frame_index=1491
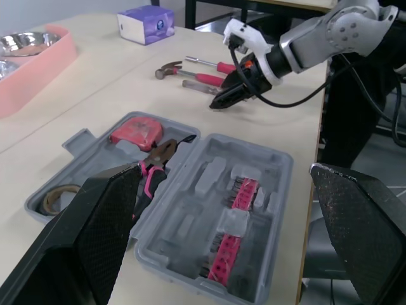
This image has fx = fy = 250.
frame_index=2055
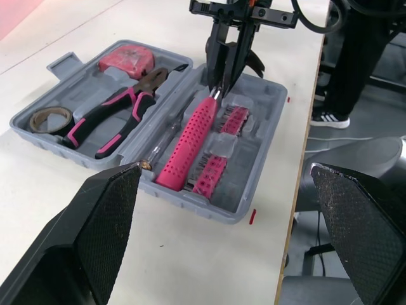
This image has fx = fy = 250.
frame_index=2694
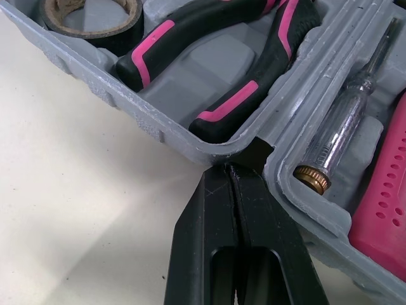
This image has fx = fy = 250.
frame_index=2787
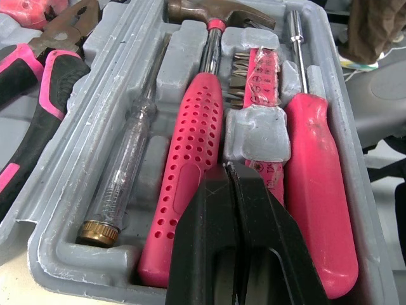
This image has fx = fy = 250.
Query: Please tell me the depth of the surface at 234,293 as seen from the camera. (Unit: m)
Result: 0.061
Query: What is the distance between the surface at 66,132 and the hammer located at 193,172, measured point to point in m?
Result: 0.054
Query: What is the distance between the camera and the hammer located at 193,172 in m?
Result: 0.096
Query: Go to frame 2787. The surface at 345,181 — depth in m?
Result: 0.105
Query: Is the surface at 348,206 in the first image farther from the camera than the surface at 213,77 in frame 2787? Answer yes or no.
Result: no
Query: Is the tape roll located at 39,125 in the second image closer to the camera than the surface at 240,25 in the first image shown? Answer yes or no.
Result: yes
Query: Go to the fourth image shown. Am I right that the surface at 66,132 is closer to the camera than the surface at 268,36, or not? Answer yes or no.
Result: yes
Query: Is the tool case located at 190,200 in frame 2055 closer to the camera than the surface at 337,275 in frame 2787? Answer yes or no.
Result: no
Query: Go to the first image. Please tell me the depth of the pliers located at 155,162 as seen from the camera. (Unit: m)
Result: 0.304
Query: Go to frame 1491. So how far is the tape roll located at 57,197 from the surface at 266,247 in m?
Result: 0.223
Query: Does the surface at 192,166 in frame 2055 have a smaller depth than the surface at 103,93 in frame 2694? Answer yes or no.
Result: no
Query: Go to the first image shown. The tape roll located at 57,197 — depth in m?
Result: 0.267
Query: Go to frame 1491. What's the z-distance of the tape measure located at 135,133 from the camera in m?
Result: 0.337
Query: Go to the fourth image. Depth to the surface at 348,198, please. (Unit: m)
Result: 0.101
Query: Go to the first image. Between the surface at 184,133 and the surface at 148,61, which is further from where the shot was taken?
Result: surface at 148,61
